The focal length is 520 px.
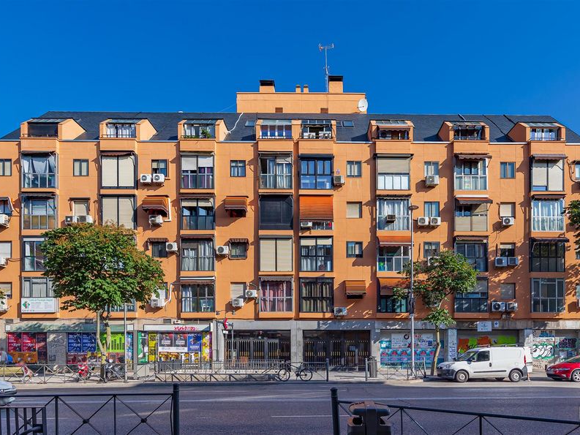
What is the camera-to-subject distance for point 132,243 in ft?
88.2

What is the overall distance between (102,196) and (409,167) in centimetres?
1976

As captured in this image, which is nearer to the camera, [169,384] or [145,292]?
[169,384]

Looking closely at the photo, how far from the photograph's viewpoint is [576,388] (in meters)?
21.1

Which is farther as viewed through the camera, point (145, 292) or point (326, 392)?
point (145, 292)

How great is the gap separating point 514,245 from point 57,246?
88.1 feet

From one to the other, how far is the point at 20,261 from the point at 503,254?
30.6m

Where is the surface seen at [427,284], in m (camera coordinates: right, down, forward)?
(7.90, 3.82, 30.03)

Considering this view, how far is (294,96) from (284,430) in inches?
1313

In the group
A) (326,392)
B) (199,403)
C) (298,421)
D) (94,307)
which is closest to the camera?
(298,421)

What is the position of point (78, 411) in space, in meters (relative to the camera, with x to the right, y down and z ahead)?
(-6.19, 5.68, 15.37)

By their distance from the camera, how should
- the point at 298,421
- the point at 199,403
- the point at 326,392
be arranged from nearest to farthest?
the point at 298,421
the point at 199,403
the point at 326,392

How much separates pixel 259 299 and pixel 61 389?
13805 mm

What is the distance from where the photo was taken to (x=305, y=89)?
44620 mm

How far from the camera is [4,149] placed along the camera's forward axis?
3355 cm

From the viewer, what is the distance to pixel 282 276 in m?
33.3

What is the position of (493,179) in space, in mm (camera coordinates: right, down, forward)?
(13167, -2463, 33851)

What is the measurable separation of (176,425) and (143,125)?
28.7 meters

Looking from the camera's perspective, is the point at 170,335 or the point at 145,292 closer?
the point at 145,292

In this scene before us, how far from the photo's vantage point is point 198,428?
13111 millimetres

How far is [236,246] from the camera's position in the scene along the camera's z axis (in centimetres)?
3370

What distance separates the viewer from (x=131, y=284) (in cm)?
2570

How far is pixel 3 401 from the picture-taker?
1568 centimetres
